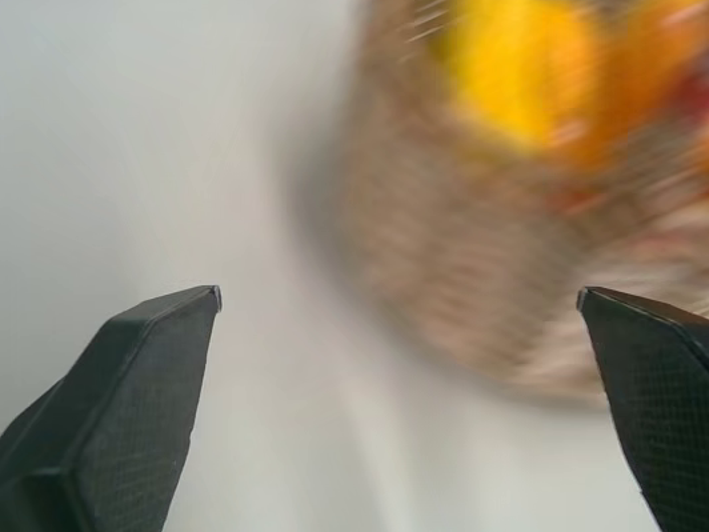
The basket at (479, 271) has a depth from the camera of 16.0 cm.
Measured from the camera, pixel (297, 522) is 17.9 cm away.
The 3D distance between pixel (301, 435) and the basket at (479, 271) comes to 9.1 cm.
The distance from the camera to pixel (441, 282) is 17.8 cm.
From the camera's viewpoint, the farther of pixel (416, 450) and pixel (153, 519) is pixel (416, 450).
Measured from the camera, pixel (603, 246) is 12.7 cm away.
